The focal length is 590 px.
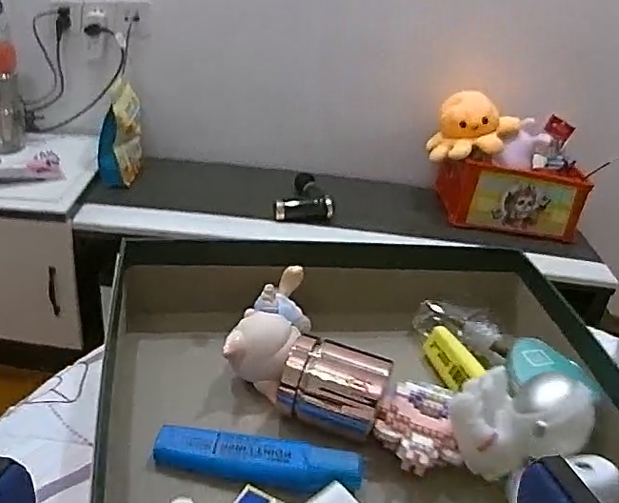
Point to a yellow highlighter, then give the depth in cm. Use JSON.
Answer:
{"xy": [452, 352], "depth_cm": 34.8}

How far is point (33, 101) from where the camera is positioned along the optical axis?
1301mm

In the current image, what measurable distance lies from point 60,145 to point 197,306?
3.552ft

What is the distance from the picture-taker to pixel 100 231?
3.566ft

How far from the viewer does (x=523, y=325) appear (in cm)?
39.6

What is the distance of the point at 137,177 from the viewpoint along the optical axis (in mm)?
1287

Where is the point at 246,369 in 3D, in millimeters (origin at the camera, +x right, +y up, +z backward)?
(-33, -62, -306)

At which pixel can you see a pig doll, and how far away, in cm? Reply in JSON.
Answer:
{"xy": [267, 333], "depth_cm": 30.9}

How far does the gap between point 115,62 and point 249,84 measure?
12.51 inches

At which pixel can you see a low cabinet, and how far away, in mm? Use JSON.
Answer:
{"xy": [381, 210], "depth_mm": 1295}

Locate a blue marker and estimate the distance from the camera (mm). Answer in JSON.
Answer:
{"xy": [257, 457], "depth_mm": 265}

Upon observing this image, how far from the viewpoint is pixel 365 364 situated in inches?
11.45

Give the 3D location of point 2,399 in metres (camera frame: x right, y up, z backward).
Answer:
(-0.689, -0.327, -1.162)

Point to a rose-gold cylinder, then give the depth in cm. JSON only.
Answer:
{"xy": [338, 391], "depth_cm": 28.2}

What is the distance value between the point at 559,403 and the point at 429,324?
0.141 meters

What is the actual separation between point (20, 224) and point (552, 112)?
49.72 inches

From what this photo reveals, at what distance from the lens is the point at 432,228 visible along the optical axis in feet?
4.119

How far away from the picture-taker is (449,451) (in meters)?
0.275

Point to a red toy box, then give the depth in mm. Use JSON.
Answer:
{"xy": [514, 200], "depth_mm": 1252}

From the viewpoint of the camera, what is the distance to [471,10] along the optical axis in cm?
125.7

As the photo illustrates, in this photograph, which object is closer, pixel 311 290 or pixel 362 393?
pixel 362 393

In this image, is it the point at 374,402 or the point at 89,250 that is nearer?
the point at 374,402

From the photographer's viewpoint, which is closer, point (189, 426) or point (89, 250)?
point (189, 426)
